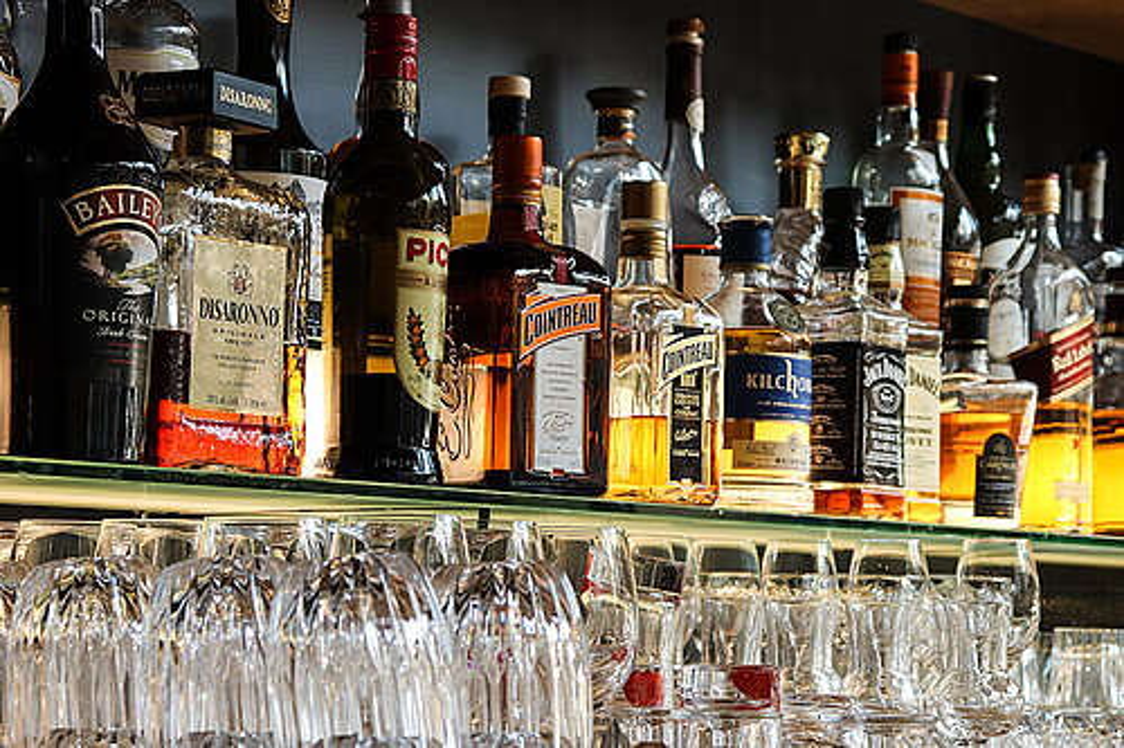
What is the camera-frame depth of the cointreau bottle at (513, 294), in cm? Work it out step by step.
Edges: (531, 136), (522, 491)
Physical size across the line of sight ≈ 24.5 cm
Size in the image = √((531 − 522)² + (491 − 136)²) = 355 px
Focal length ≈ 2750 px
Distance = focal length × physical size / size in the image = 2750 × 24.5 / 355 = 189.8 cm
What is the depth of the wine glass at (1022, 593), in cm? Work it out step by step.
Edges: (1010, 538), (1011, 659)
Physical size across the line of sight ≈ 9.6 cm
Size in the image = √((1011 − 1010)² + (659 − 538)²) = 121 px
Distance = focal length × physical size / size in the image = 2750 × 9.6 / 121 = 218.2 cm
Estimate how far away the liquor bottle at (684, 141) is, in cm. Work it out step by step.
Edges: (681, 19), (707, 296)
Physical size across the line of sight ≈ 23.7 cm
Size in the image = √((707 − 681)² + (296 − 19)²) = 278 px
Distance = focal length × physical size / size in the image = 2750 × 23.7 / 278 = 234.4 cm
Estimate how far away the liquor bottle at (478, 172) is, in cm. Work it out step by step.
Edges: (487, 82), (487, 232)
Physical size across the line of sight ≈ 11.5 cm
Size in the image = 232 − 82 = 150 px
Distance = focal length × physical size / size in the image = 2750 × 11.5 / 150 = 210.8 cm
